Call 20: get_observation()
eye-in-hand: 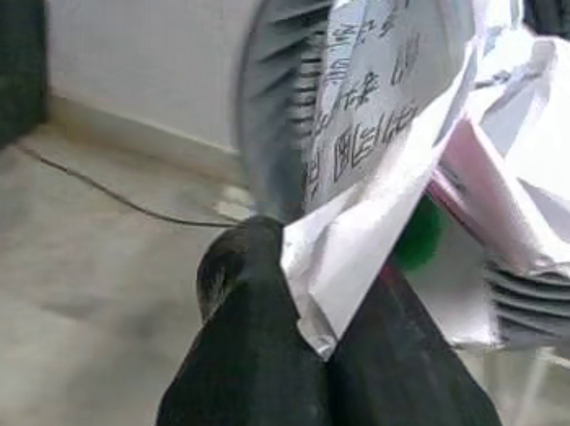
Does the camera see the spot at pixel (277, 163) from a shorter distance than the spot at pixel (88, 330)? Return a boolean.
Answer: True
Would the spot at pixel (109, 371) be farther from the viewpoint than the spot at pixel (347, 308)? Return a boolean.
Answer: True
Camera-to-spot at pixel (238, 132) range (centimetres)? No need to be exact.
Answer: I'd say 36 cm.
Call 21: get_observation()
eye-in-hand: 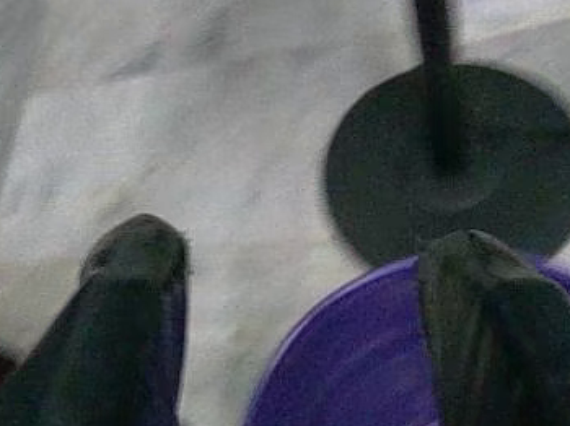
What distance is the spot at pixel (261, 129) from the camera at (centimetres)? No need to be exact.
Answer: The spot at pixel (261, 129) sits about 84 cm away.
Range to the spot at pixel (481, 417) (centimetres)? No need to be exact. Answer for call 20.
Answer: I'd say 6 cm.
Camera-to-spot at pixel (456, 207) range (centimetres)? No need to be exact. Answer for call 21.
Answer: Maybe 71 cm.
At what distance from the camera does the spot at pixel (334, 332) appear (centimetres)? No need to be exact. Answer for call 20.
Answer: The camera is 6 cm from the spot at pixel (334, 332).
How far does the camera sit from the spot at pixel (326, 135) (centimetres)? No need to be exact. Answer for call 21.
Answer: About 81 cm.
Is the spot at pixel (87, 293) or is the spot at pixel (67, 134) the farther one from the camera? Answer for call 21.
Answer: The spot at pixel (67, 134) is the more distant one.
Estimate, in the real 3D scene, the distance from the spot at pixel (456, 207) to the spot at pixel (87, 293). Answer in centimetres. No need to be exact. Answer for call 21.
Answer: Best guess: 66 cm.
